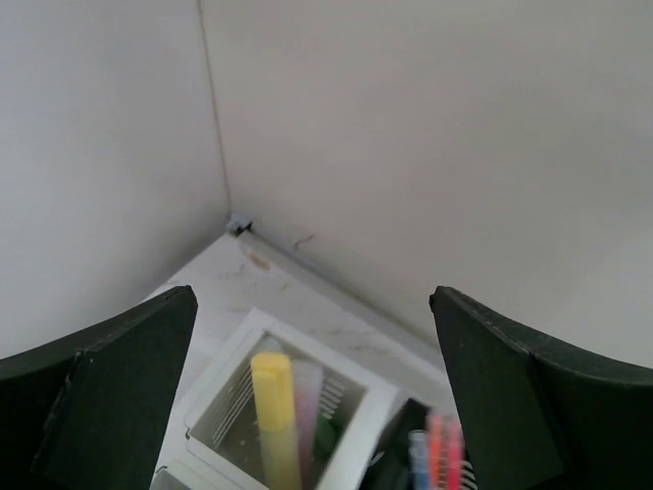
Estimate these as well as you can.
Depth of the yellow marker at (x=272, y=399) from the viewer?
Around 0.232 meters.
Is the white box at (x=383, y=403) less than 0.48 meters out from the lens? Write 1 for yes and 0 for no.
1
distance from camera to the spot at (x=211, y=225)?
Around 0.497 meters.
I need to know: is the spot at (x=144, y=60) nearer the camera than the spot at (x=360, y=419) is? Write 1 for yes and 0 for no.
0
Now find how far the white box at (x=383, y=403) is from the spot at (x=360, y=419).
Around 0.017 meters.
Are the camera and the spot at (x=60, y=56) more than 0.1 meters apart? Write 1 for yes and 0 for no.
1
